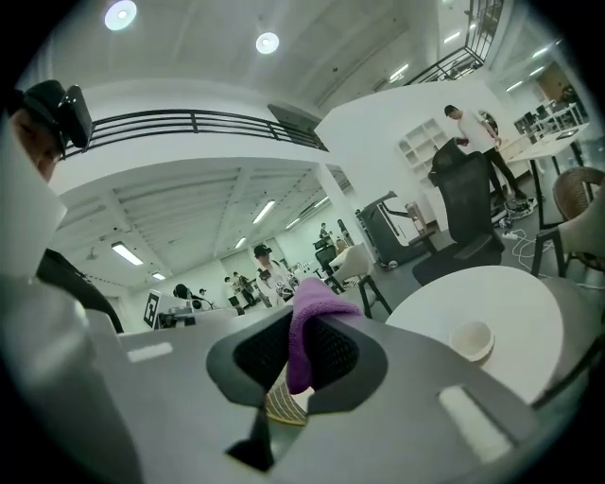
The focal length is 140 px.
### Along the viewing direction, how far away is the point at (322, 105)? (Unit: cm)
484.6cm

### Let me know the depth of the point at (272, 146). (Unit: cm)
206.8cm

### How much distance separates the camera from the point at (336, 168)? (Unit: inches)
137.0in

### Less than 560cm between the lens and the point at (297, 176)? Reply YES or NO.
YES

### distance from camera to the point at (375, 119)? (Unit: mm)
2413mm

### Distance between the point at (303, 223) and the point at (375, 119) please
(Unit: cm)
405.2cm

